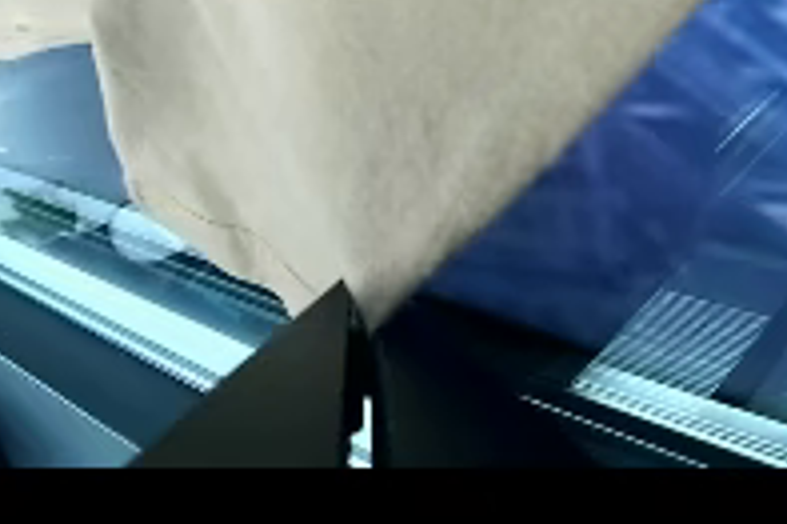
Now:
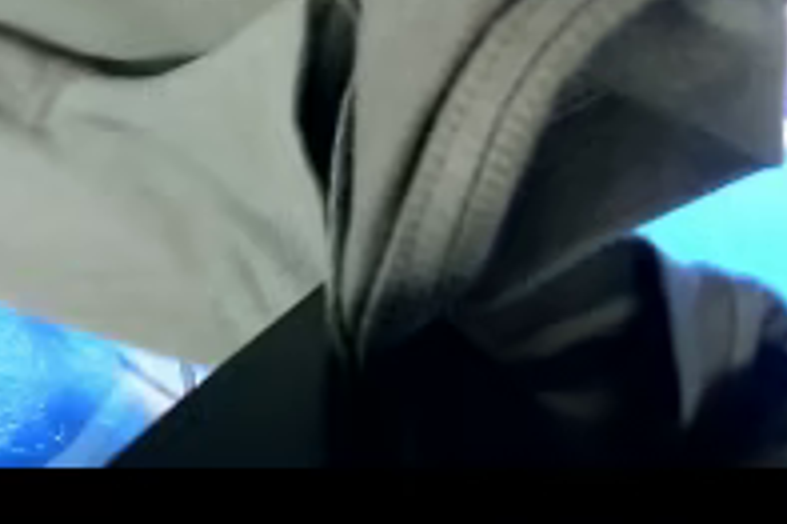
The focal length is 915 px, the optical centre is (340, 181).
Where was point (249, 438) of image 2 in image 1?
on the gripper
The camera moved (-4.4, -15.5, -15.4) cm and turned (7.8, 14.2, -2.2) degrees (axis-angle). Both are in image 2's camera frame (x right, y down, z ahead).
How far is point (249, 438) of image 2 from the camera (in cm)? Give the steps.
Match in image 1: it moves with the camera, so can't triangulate
Depth by eye ≈ 13.0 cm
